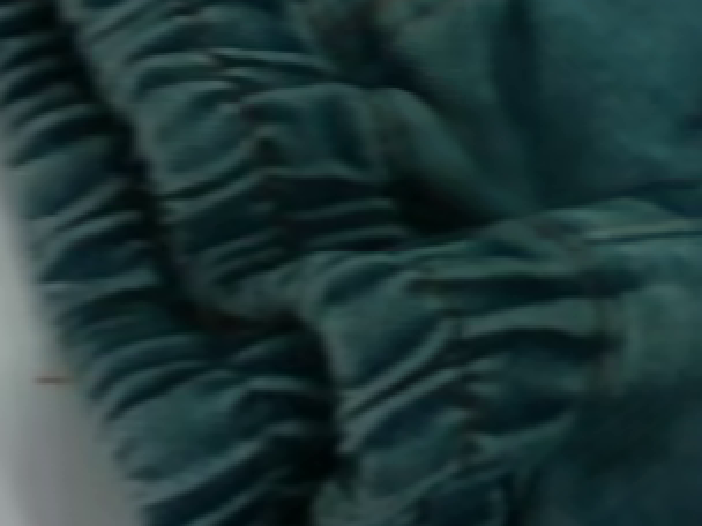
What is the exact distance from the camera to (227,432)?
201 millimetres

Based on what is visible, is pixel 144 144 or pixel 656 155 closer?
pixel 144 144

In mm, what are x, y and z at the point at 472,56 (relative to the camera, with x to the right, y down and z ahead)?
(22, -37, 250)

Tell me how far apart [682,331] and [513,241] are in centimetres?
3.6

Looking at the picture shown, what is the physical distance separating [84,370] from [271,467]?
31 mm

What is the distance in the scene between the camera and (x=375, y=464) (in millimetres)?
197

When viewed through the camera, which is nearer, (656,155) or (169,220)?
(169,220)

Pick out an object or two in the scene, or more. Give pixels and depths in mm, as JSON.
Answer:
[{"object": "elastic waistband", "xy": [342, 423], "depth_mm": 199}]

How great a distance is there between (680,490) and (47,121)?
0.389 feet

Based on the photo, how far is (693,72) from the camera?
27.0 cm

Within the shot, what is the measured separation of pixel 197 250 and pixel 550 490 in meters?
0.07

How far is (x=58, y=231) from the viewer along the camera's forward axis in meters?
0.21

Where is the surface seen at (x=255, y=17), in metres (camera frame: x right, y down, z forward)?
(-0.016, -0.041, 0.234)

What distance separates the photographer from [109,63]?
0.719 ft

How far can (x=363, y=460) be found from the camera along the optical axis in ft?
0.65

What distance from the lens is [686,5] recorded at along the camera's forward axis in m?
0.28

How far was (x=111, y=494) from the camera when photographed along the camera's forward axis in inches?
8.16
